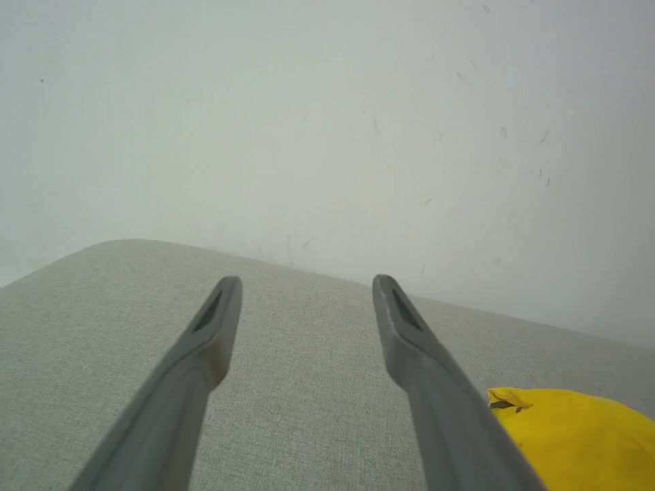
Tell me the distance between the camera and pixel [289, 417]. I need it in mm. Roughly is fine. Tell me briefly.
260 mm, roughly.
Tell me the distance between the camera and pixel [40, 42]. I need it in mm. Roughly is fine. Tell me briefly.
588 mm, roughly.
Tell me the distance between the camera and pixel [252, 181]. I need it in mm. Roughly is fine. Tell me briefly.
637 mm, roughly.
